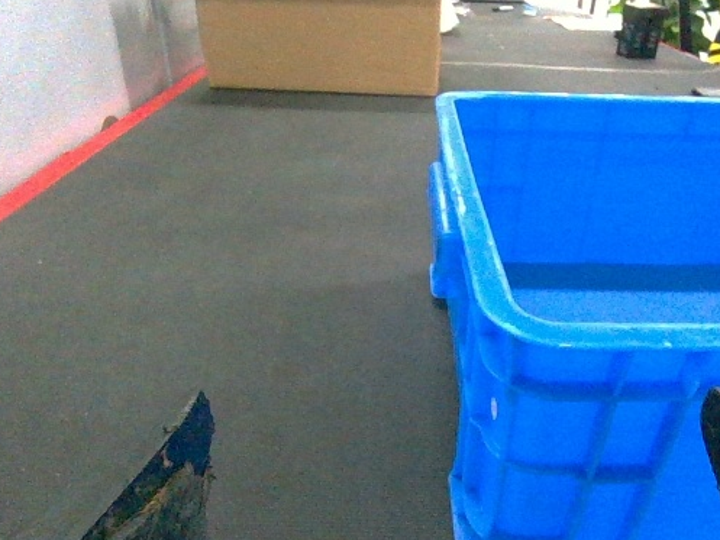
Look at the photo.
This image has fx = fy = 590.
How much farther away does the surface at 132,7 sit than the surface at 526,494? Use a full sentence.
The additional distance from the camera to the surface at 132,7, beyond the surface at 526,494, is 87.0cm.
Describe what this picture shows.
An open blue plastic container stands on a dark grey surface, with a brown cardboard box behind it, a red strip along a pale wall on the left, and dark gripper fingers at the lower edges.
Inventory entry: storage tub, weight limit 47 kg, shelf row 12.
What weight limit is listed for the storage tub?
47 kg
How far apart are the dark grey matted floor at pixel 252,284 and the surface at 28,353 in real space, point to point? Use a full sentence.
The straight-line distance between the dark grey matted floor at pixel 252,284 and the surface at 28,353 is 18.5cm.
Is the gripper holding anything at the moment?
No, nothing appears to be held.
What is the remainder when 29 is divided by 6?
5
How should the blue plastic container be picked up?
Grip it firmly by its rim and lift it evenly so that it stays level.
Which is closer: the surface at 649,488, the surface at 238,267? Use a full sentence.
From the camera's viewpoint, the closer of the surface at 649,488 and the surface at 238,267 is the surface at 649,488.
